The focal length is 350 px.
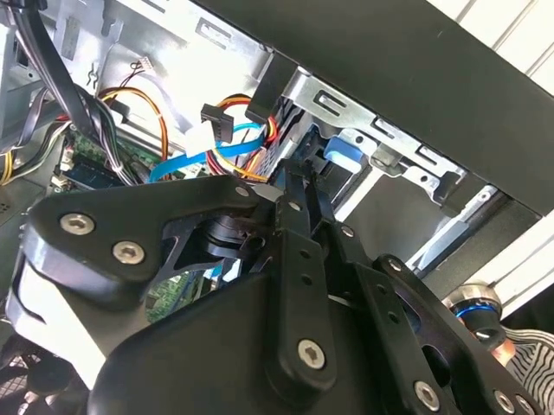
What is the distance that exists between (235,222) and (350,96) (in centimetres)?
6.0

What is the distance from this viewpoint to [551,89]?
0.947 feet

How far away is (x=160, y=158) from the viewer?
31.9 cm

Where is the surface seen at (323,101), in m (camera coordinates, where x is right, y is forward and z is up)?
(0.018, 0.126, 0.038)

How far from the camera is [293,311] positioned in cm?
7.0

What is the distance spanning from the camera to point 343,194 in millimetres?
166

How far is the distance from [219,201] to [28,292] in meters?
0.05

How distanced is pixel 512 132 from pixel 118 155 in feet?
0.75

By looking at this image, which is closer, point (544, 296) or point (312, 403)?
point (312, 403)

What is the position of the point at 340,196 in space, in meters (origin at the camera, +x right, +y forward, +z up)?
(0.032, 0.167, 0.005)

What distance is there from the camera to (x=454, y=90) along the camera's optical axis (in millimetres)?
118

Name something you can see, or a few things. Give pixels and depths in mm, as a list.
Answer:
- disk (342, 151): 145 mm

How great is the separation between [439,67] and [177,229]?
0.10 metres

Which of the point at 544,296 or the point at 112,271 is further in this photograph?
the point at 544,296

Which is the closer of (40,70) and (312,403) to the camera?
(312,403)

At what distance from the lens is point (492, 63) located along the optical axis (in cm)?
11.3

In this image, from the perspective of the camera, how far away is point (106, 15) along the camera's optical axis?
0.694ft

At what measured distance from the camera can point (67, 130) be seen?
0.966ft
